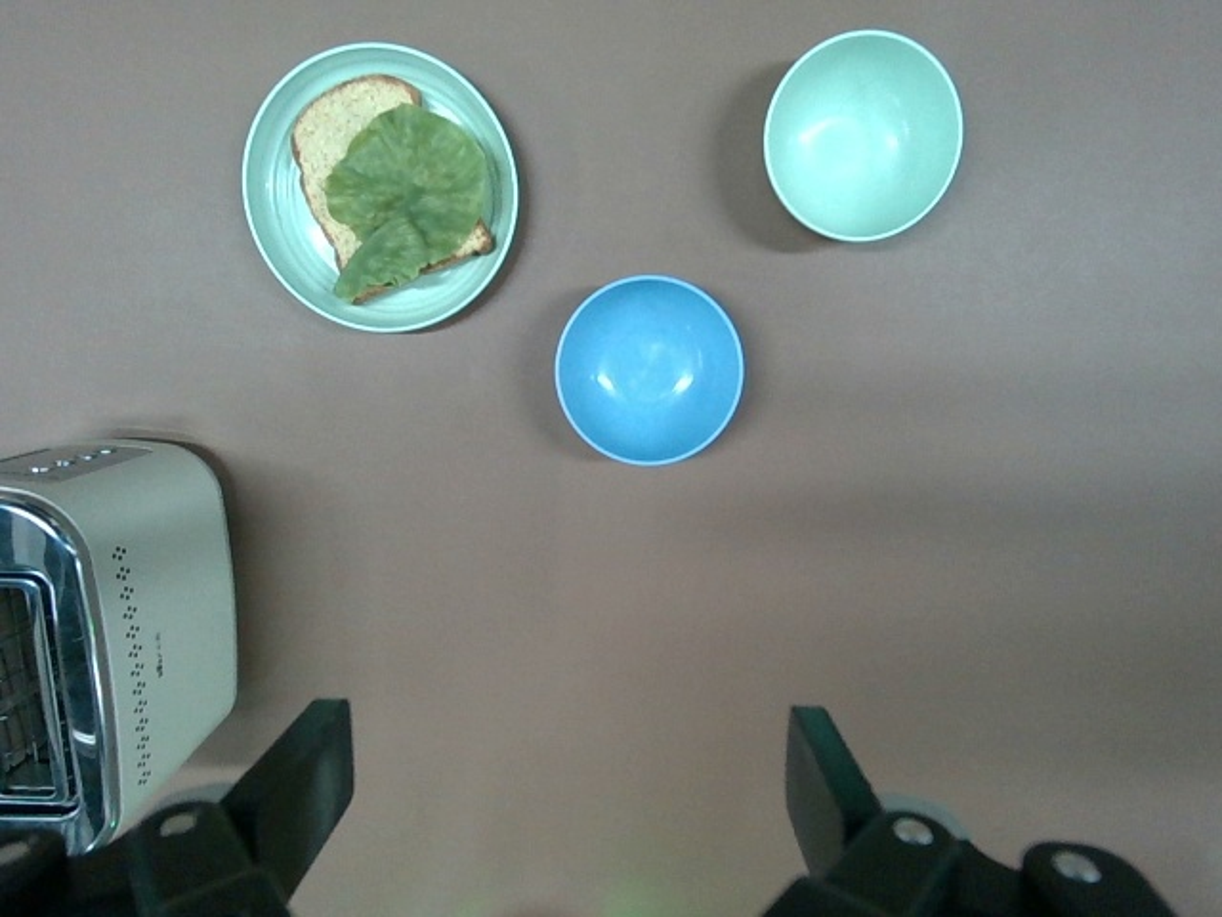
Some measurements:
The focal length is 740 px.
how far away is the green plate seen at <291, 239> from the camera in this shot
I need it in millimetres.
It's about 547 millimetres away.
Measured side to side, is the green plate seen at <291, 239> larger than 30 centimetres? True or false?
False.
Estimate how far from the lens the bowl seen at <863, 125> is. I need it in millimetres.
The camera is 540 millimetres from the bowl seen at <863, 125>.
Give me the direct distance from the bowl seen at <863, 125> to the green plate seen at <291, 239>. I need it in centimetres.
43.1 centimetres
